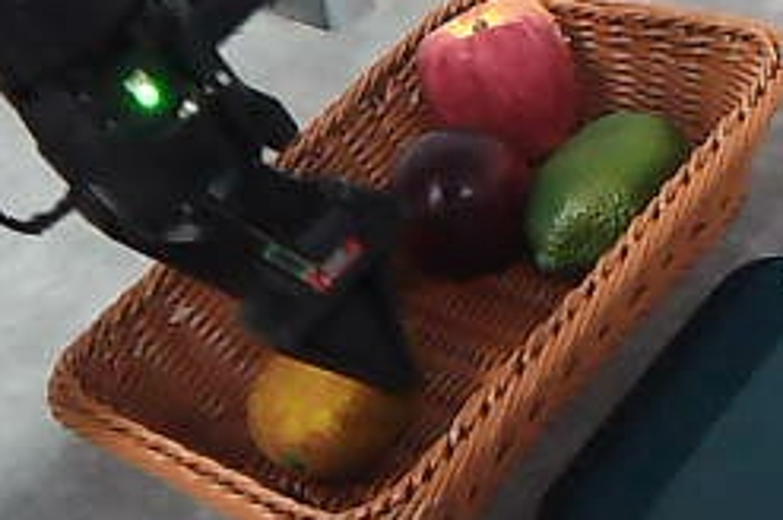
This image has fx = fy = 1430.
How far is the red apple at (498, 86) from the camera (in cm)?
61.7
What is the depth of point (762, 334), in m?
0.549
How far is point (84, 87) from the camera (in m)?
0.425
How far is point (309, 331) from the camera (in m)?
0.474
